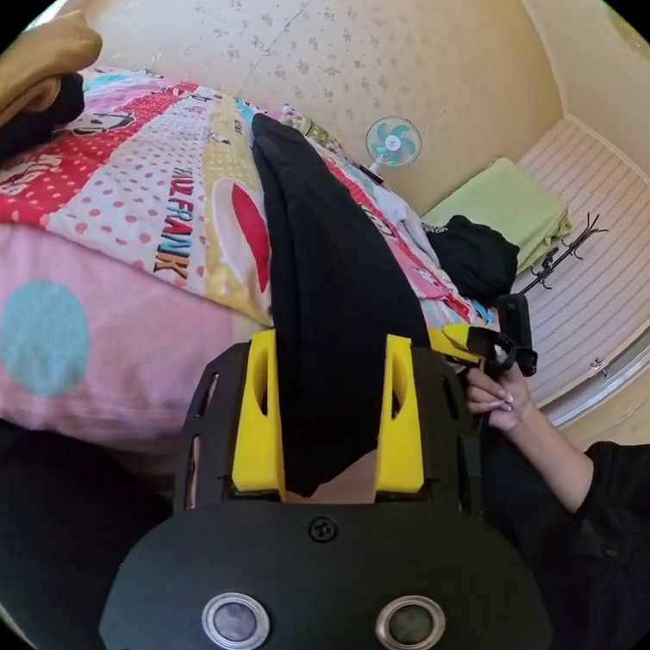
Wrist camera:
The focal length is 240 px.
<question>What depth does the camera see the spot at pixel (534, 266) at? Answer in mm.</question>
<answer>1940 millimeters</answer>
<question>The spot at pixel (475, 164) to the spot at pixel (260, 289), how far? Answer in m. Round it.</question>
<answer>3.04 meters</answer>
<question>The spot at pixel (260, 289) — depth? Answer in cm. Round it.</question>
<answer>21 centimeters</answer>
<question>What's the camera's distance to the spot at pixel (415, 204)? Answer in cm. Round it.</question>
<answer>234 centimeters</answer>
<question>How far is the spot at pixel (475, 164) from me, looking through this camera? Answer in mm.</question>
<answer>2028 millimeters</answer>
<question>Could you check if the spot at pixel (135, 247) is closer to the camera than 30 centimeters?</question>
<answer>yes</answer>
